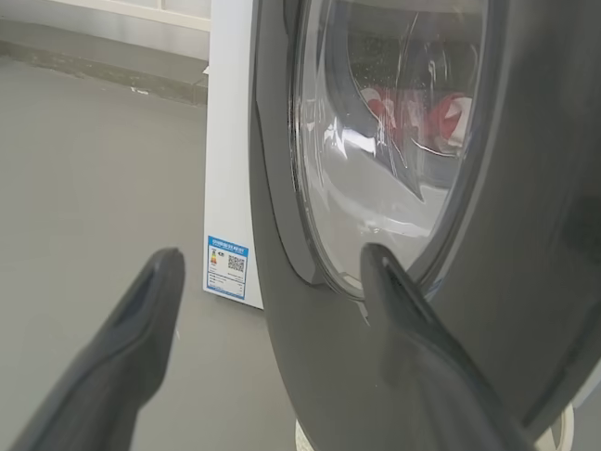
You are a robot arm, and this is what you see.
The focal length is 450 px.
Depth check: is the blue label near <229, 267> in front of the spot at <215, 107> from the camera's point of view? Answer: No
